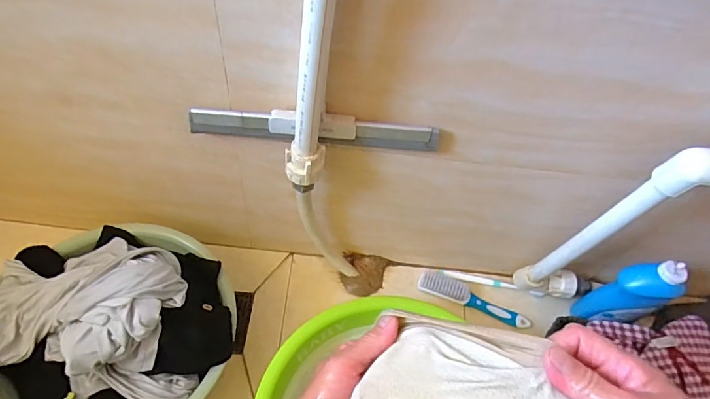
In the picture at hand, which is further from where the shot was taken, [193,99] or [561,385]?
[193,99]

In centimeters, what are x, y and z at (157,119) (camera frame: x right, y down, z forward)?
(-24.4, -9.9, 52.9)

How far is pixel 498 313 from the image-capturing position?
2.419 feet

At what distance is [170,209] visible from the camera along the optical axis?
711mm

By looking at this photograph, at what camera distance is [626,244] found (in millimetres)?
712

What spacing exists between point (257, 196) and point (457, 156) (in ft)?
0.948

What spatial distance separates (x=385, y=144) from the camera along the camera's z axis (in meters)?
0.527

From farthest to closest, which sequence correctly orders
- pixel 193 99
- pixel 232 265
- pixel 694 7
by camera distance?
pixel 232 265 > pixel 193 99 > pixel 694 7

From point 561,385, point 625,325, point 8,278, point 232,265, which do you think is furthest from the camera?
point 232,265

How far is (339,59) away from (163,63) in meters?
0.194

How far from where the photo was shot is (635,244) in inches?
28.06

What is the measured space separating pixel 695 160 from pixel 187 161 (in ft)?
1.856

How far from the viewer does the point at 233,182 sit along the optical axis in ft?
2.026

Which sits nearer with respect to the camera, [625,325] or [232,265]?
[625,325]

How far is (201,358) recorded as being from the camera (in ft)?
1.729

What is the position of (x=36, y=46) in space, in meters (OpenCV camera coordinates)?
(-0.349, -0.168, 0.463)

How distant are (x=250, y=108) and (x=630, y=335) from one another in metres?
0.636

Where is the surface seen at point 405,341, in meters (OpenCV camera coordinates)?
(0.037, 0.106, 0.326)

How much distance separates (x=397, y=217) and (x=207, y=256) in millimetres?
297

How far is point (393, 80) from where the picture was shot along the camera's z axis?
1.523ft

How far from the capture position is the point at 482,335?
317 millimetres

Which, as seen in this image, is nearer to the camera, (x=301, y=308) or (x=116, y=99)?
(x=116, y=99)

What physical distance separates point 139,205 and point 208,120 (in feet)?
0.997
